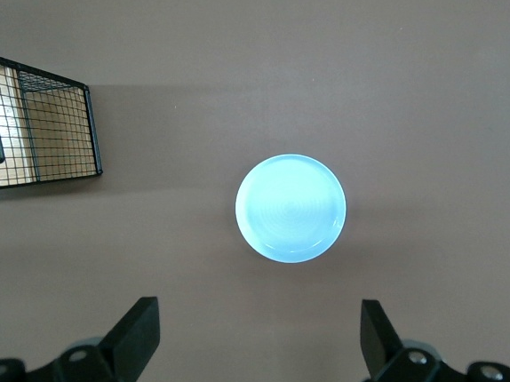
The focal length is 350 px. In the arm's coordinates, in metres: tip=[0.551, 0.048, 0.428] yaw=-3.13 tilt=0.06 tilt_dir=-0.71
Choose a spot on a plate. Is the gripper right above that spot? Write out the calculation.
Plate: pixel (290, 199)
Going straight down, the gripper lands at: (289, 198)
Offset right in the image ≈ 0.001 m
Offset up in the image ≈ -0.002 m
Image right, in the arm's axes = (cos(yaw), sin(yaw)) = (cos(-3.13), sin(-3.13)) = (-1.000, -0.012)
Image up, in the arm's axes = (-sin(yaw), cos(yaw)) = (0.012, -1.000)
Move = offset right · image right + offset up · image up = 0.001 · (-1.000, -0.012) + (-0.002) · (0.012, -1.000) = (-0.001, 0.002) m
New position = tip + move = (0.551, 0.048) + (-0.001, 0.002) = (0.550, 0.050) m
Distance to move = √((-0.001)² + 0.002²) = 0.002 m
Lined up (within 0.02 m)? 0.002 < 0.02, so yes
